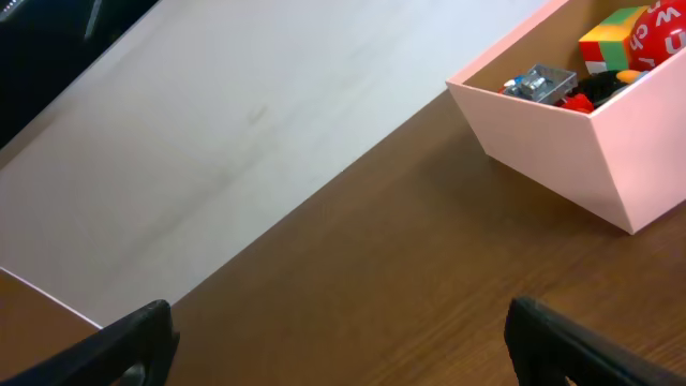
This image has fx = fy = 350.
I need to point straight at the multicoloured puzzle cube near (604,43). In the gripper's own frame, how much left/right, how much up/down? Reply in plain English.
To center the multicoloured puzzle cube near (604,43) on the tool axis, the gripper moves 0.248 metres right and 0.057 metres up.
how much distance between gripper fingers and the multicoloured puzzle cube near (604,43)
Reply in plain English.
The straight-line distance between the gripper tips and the multicoloured puzzle cube near (604,43) is 0.384 metres.
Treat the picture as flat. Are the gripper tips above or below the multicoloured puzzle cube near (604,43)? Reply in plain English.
The gripper tips appear below the multicoloured puzzle cube near (604,43) in the picture.
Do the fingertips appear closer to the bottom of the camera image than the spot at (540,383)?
No.
